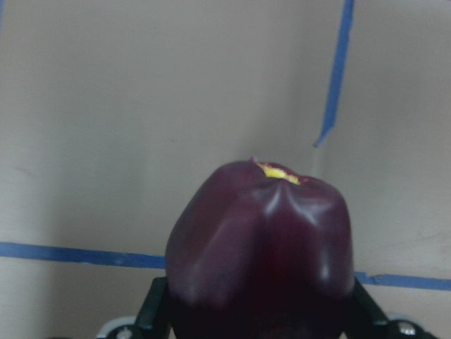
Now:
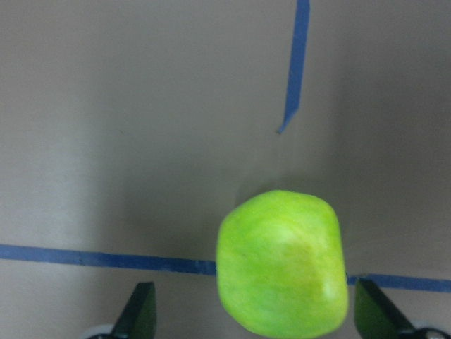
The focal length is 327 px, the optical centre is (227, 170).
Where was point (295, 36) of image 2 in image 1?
[332, 59]
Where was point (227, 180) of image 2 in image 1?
hidden
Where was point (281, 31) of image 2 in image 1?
[320, 53]
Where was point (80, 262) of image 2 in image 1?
[124, 264]
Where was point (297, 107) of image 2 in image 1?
[330, 123]
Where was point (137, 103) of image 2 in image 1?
[186, 112]
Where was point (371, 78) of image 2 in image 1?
[394, 99]
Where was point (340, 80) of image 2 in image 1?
[368, 100]
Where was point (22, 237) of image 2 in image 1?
[67, 239]
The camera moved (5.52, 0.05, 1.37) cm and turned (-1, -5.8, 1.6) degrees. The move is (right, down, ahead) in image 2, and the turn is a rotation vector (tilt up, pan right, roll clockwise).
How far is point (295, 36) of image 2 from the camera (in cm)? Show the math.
Match in image 1: (332, 59)
Lens distortion: small
Corrected for the turn = (332, 59) rotated by (1, 5.8, -1.6) degrees = (367, 45)
Parallax in x = 367 - 295 = 72 px
Pixels from centre = 367 - 227 = 140 px
Depth = (focal length * move right - pixels from centre * move ahead) / parallax = (327 * 5.52 - 140 * 1.37) / 72 = (1805.04 - 191.8) / 72 = 1613.24 / 72 = 22.4 cm
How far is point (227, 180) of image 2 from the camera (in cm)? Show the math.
Match in image 1: hidden, so can't triangulate
Estimated depth ~ 23.1 cm
